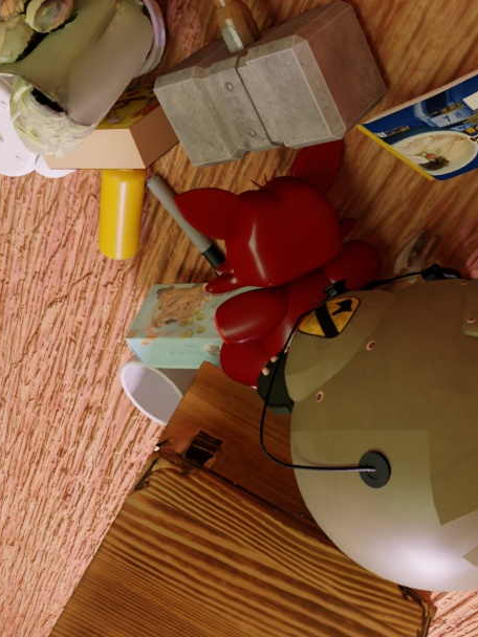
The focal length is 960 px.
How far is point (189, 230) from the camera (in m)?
0.956
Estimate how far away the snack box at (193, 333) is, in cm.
95.7
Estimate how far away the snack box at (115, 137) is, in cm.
87.4
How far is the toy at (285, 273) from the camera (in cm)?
81.7
